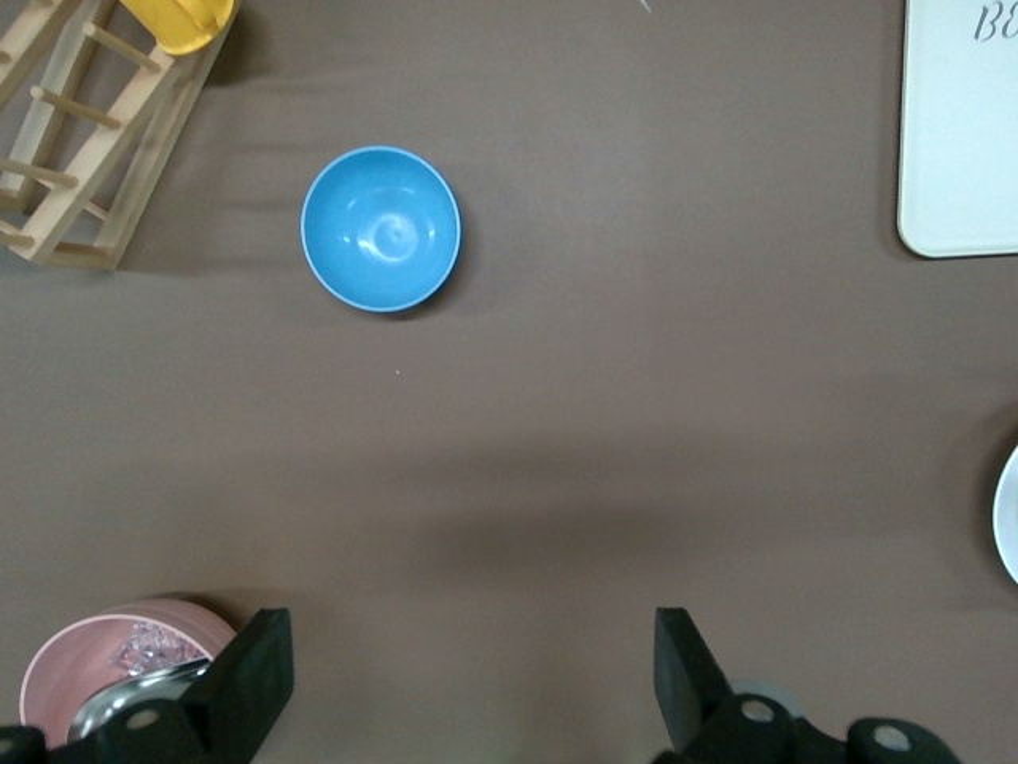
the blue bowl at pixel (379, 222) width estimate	13 centimeters
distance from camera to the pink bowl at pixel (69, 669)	58 centimeters
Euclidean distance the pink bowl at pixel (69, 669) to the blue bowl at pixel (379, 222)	51 centimeters
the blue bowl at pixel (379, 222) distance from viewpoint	54 centimeters
